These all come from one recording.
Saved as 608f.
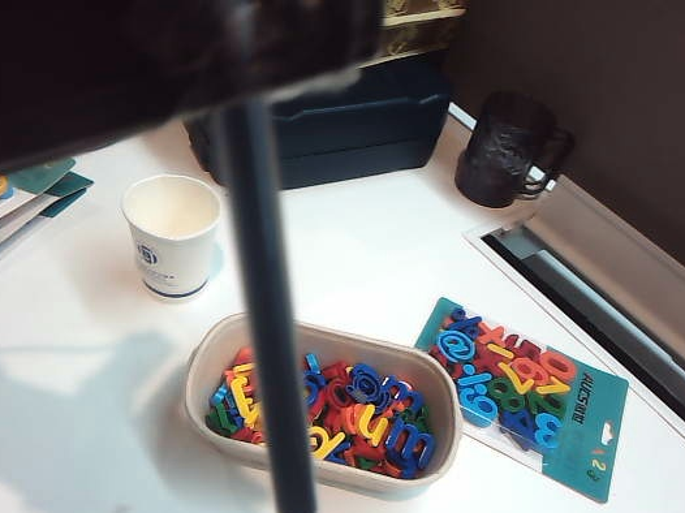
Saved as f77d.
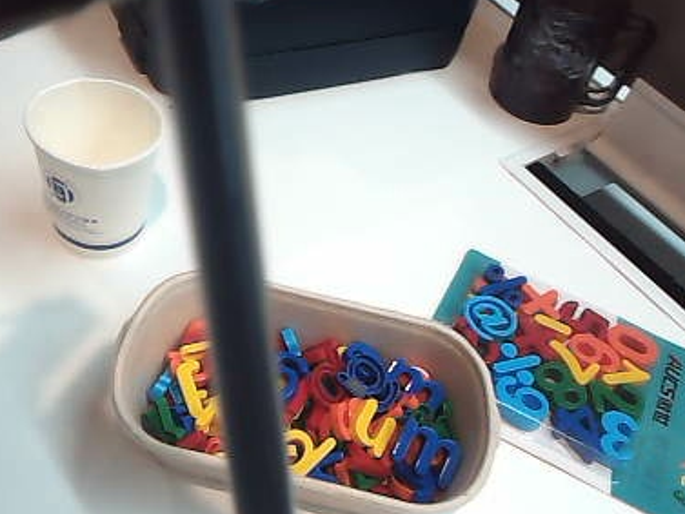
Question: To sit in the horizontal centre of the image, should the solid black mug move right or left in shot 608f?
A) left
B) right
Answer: A)

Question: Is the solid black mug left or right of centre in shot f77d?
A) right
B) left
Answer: A)

